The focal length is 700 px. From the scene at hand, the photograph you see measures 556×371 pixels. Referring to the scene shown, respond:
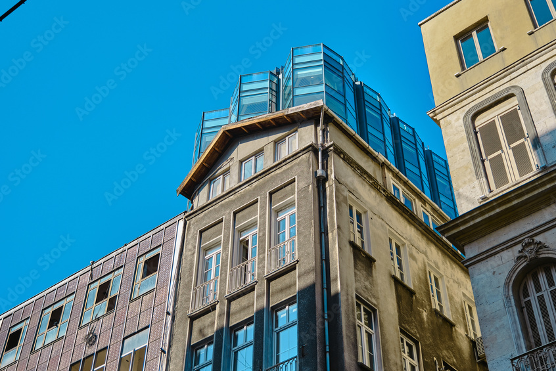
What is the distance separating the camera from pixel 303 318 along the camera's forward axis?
20.4 meters

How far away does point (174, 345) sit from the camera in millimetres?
24177

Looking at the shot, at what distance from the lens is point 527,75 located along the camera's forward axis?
62.4 ft

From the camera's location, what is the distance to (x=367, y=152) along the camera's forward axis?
27.1 metres

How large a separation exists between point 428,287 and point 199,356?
8606mm

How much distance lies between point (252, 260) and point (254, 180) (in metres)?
3.47

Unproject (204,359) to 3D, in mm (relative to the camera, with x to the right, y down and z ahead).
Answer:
(-2403, 5712, 23005)

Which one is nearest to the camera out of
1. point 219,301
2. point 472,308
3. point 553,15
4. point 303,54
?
point 553,15

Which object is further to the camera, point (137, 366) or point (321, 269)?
point (137, 366)

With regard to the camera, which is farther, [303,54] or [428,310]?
[303,54]

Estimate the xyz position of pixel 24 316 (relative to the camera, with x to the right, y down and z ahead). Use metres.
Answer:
(-12.24, 6.32, 34.03)

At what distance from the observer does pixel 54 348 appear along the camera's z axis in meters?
30.4

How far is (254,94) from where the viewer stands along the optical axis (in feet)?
122

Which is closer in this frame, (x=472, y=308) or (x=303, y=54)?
(x=472, y=308)

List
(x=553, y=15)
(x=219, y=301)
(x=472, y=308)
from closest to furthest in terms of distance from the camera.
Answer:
1. (x=553, y=15)
2. (x=219, y=301)
3. (x=472, y=308)

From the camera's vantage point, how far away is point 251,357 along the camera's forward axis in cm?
2144

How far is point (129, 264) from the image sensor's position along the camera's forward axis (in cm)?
2976

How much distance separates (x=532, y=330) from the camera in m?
15.6

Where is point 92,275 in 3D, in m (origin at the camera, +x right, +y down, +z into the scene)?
(-8.29, 4.04, 31.55)

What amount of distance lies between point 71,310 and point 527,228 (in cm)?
2152

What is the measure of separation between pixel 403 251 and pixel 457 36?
8.15 meters

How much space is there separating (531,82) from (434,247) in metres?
10.2

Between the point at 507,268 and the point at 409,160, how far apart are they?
896 inches
